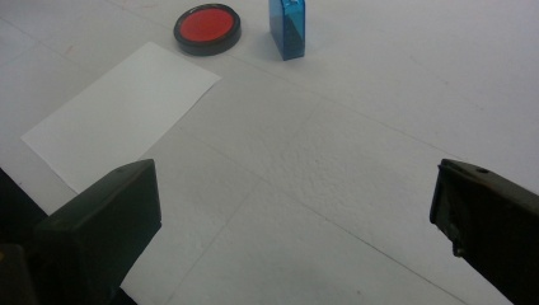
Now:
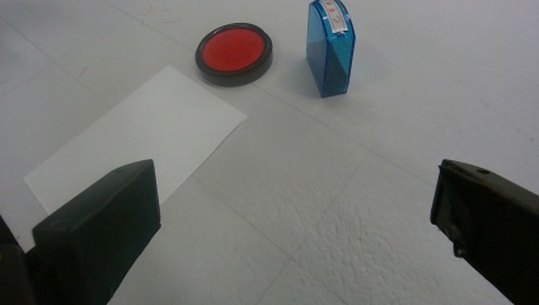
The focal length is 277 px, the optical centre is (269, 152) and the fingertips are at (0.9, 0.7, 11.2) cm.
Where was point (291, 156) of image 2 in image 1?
[259, 105]
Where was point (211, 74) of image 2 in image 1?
[188, 45]
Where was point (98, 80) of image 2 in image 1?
[84, 56]
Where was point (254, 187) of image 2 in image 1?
[229, 129]
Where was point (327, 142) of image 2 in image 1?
[288, 93]
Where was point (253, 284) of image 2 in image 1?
[231, 199]
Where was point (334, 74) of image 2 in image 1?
[292, 38]
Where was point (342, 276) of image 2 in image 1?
[302, 187]
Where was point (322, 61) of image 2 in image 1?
[280, 28]
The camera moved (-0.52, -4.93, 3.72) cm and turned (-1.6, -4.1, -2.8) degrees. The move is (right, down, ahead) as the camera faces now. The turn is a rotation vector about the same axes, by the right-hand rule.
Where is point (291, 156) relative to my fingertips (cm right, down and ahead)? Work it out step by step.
Match in image 1: (259, 105)
Lens distortion: small
Without the rotation = (259, 105) rotated by (1.6, 4.1, 2.8) degrees = (281, 97)
Parallax in y = 97 − 156 = -59 px
Pixels from centre = 97 − 152 = -55 px
Depth = (focal length × move down − pixels from centre × move ahead) / parallax = (277 × (-4.93) − (-55) × 3.72) / (-59) = (-1365.61 − (-204.6)) / (-59) = -1161.01 / (-59) = 19.7 cm
Right of the camera = (x − centre x) × depth / focal length = (291 − 269) × 19.7 / 277 = 1.6 cm
Down from the camera = (y − centre y) × depth / focal length = (156 − 152) × 19.7 / 277 = 0.3 cm
From the fingertips = (right, down, depth) − fingertips = (1.6, 0.3, 19.7) − (0.9, 0.7, 11.2) = (0.7, -0.4, 8.5) cm
If I closed now, would that point be between the fingertips? no
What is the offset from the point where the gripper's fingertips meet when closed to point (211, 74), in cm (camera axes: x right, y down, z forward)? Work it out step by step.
Match in image 1: (188, 45)
Lens distortion: small
Without the rotation = (188, 45) rotated by (1.6, 4.1, 2.8) degrees = (214, 35)
Parallax in y = 35 − 74 = -39 px
Pixels from centre = 35 − 152 = -117 px
Depth = (focal length × move down − pixels from centre × move ahead) / parallax = (277 × (-4.93) − (-117) × 3.72) / (-39) = (-1365.61 − (-435.24)) / (-39) = -930.37 / (-39) = 23.9 cm
Right of the camera = (x − centre x) × depth / focal length = (211 − 269) × 23.9 / 277 = -5.0 cm
Down from the camera = (y − centre y) × depth / focal length = (74 − 152) × 23.9 / 277 = -6.7 cm
From the fingertips = (right, down, depth) − fingertips = (-5.0, -6.7, 23.9) − (0.9, 0.7, 11.2) = (-5.9, -7.4, 12.7) cm
If I closed now, would that point be between the fingertips? no
